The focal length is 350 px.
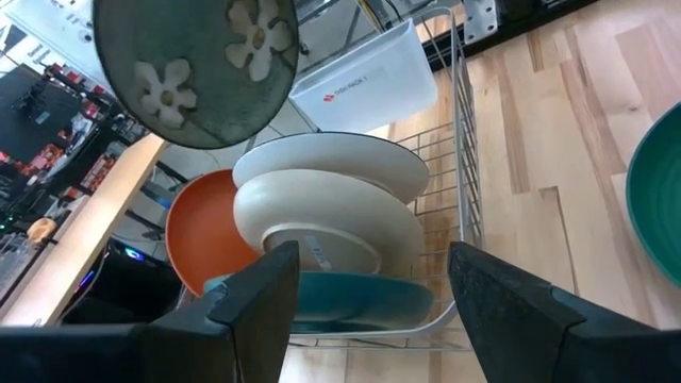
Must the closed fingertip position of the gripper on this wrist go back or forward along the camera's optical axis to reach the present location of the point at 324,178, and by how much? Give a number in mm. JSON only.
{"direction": "forward", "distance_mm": 171}

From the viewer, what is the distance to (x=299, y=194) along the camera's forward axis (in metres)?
0.283

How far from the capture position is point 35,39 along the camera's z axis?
12.296 feet

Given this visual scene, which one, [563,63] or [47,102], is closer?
[563,63]

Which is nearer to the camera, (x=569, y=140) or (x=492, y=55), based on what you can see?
(x=569, y=140)

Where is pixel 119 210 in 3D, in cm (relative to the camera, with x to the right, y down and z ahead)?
(-100.5, 6.9, 153.5)

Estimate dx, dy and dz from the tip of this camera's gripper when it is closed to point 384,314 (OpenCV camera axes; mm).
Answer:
(18, 64, 129)

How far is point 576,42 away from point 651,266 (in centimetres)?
30.6

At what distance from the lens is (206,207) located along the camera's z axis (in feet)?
1.341

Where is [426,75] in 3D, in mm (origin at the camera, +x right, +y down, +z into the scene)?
(103, -149, 427)

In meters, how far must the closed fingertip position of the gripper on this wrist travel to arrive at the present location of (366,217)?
0.177

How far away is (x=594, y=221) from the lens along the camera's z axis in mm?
308

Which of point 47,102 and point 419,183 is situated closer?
point 419,183

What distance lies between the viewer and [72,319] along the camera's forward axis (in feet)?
5.725

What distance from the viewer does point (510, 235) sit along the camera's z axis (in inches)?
13.70

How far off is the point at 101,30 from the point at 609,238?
1.477 feet

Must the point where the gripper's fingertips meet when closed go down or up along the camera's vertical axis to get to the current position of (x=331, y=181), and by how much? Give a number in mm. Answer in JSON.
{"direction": "up", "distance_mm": 30}

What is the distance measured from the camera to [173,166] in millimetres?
3265

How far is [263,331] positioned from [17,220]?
2.840 m

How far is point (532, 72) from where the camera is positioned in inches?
17.69

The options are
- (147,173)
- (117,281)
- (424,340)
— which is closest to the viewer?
(424,340)

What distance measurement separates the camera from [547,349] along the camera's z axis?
63 mm

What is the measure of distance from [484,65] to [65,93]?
2836 millimetres

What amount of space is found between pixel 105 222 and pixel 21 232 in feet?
3.438

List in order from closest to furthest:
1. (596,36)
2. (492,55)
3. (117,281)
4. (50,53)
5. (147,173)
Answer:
(596,36) → (492,55) → (147,173) → (117,281) → (50,53)

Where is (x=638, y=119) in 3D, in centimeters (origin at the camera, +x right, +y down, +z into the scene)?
(29.0, -7.4, 33.4)

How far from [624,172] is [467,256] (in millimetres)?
320
